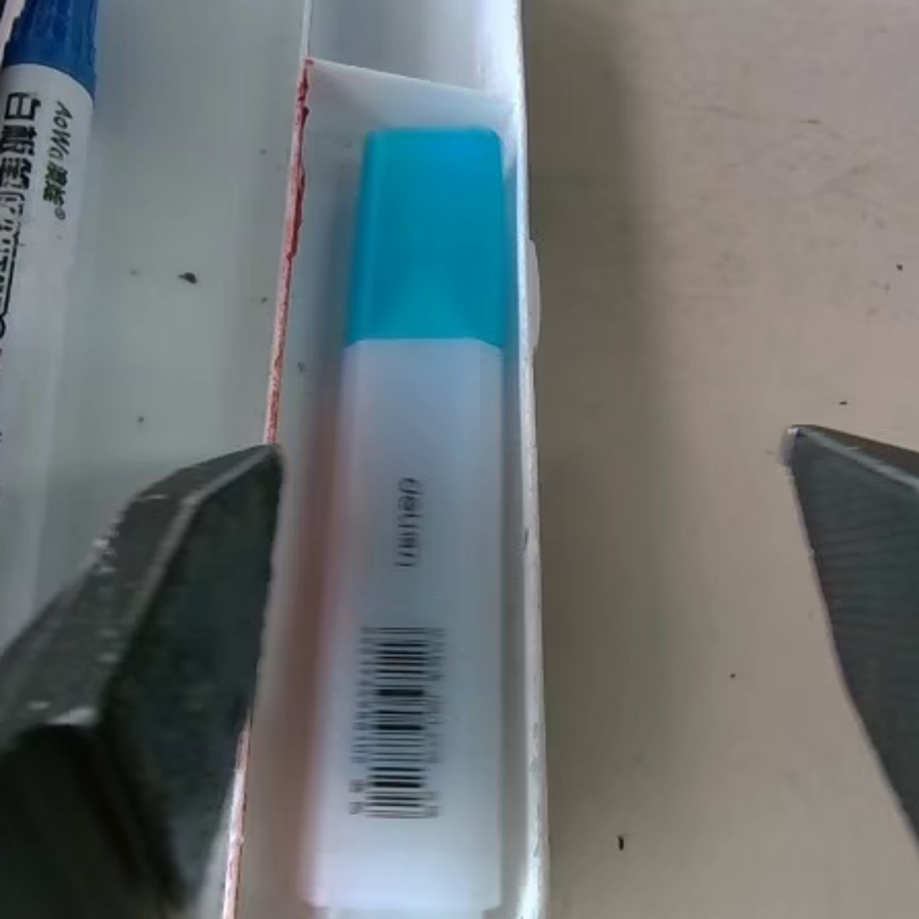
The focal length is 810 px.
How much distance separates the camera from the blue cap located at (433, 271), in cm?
11.8 centimeters
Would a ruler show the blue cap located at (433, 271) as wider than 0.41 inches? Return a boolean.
true
